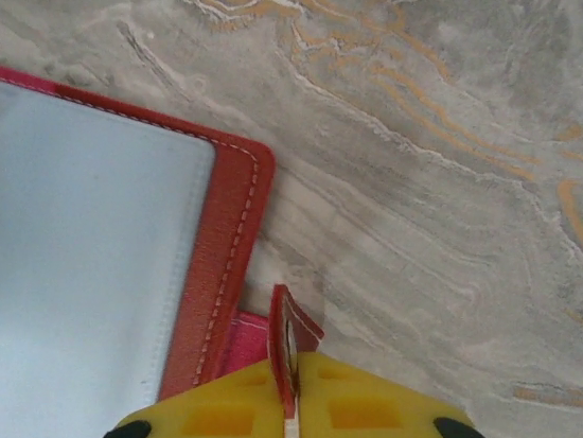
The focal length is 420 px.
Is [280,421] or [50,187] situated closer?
[280,421]

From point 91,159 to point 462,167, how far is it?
0.286ft

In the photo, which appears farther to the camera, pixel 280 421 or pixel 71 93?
pixel 71 93

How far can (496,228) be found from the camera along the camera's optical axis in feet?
0.311

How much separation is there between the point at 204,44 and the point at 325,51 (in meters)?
0.029

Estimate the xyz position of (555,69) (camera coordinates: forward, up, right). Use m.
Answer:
(0.090, 0.033, 0.058)

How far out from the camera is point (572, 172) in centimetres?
9.2

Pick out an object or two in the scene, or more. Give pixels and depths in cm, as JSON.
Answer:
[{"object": "marble-patterned bench", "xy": [456, 176], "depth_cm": 9.5}, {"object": "card holder", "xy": [225, 251], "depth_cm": 10.1}]

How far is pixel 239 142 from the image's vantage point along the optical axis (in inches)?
3.94

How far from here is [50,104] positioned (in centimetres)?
10.0

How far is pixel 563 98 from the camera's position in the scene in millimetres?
90

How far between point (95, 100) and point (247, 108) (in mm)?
39

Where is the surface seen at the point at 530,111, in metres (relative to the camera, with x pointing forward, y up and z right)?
(0.091, 0.024, 0.053)

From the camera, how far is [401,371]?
3.99 inches

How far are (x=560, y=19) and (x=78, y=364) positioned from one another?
0.139m

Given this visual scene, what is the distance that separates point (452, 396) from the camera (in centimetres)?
10.0

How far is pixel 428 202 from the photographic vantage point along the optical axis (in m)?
0.096
